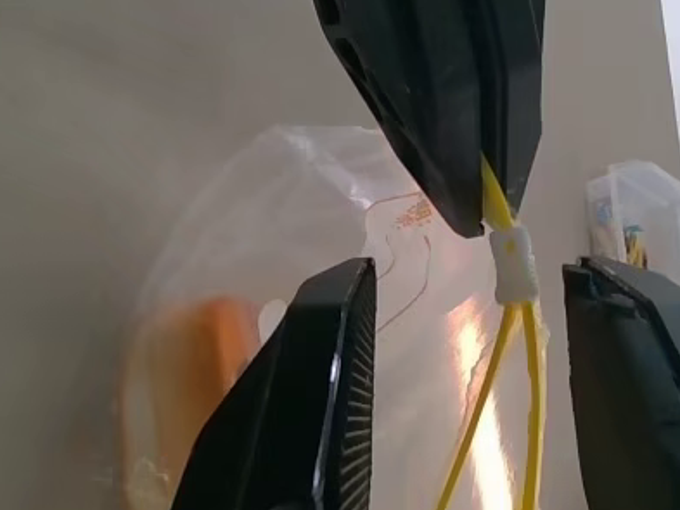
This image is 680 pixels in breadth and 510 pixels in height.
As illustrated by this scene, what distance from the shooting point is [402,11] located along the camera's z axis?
9.2 cm

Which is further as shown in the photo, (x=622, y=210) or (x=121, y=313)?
(x=622, y=210)

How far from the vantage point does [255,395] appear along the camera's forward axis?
7.0 centimetres

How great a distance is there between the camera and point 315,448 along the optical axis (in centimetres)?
6.3

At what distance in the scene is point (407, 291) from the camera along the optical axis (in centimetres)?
30.5

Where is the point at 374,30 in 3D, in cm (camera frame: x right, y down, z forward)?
(0.5, -3.1, 9.2)

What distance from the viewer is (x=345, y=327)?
7.6 cm

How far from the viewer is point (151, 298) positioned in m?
0.22

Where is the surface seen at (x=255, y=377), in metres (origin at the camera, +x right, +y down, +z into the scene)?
(-0.009, 0.013, 0.073)

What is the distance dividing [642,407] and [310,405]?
3.2cm

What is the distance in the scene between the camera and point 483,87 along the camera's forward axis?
9.7 cm

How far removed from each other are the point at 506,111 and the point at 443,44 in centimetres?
1.4

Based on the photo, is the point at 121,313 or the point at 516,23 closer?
the point at 516,23

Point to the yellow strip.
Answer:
(535,386)

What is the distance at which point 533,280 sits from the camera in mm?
101

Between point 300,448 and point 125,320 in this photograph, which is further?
point 125,320

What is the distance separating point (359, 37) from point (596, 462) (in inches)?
2.46

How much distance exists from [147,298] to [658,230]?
43.0cm
